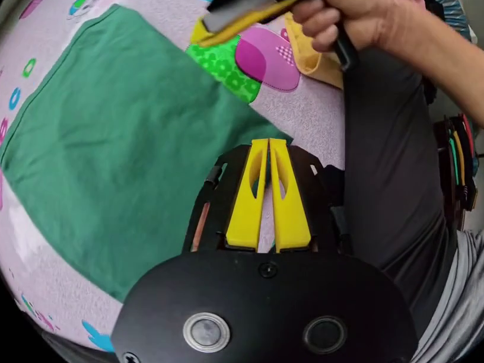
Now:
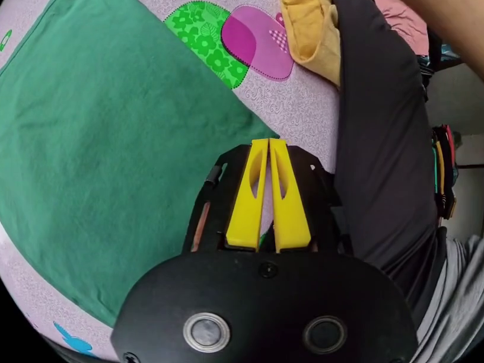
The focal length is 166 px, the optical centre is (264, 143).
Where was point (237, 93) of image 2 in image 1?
[253, 106]
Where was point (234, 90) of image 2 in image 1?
[251, 104]
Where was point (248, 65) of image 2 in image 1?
[260, 81]
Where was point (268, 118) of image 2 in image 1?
[281, 125]
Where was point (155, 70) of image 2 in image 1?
[185, 95]
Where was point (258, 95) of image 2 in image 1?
[271, 106]
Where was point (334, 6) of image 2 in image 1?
hidden
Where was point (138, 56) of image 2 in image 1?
[169, 84]
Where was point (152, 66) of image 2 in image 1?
[182, 91]
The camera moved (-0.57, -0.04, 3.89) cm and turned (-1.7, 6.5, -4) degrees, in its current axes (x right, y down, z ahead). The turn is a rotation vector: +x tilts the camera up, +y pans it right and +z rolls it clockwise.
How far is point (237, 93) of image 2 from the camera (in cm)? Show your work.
In image 1: (253, 106)
Lens distortion: small
Without the rotation = (253, 106) rotated by (1.7, -6.5, 4) degrees = (237, 99)
Parallax in y = 99 - 93 = 6 px, too small to triangulate
Depth ≈ 20.1 cm
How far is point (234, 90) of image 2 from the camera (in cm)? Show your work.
In image 1: (251, 104)
Lens distortion: small
Without the rotation = (251, 104) rotated by (1.7, -6.5, 4) degrees = (235, 97)
Parallax in y = 97 - 90 = 7 px, too small to triangulate
Depth ≈ 19.9 cm
